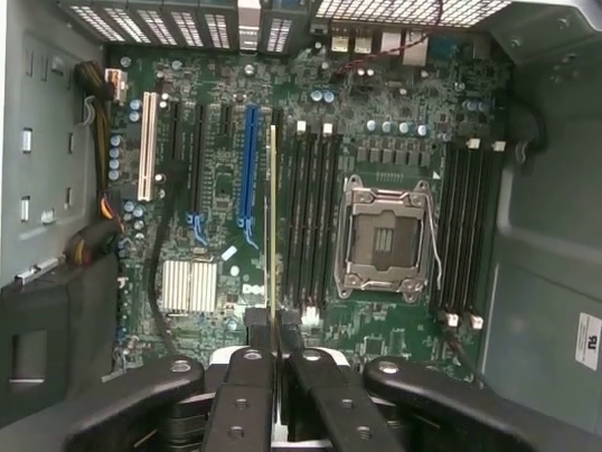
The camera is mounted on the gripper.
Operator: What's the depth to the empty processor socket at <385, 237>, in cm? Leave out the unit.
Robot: 36.3
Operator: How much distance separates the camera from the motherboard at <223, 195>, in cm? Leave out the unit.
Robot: 36.5
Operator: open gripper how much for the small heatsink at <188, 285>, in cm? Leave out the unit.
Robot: 4.4
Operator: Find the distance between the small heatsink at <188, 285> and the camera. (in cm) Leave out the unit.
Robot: 36.5
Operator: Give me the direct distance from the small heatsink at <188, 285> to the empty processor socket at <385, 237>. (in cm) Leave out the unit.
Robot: 16.7
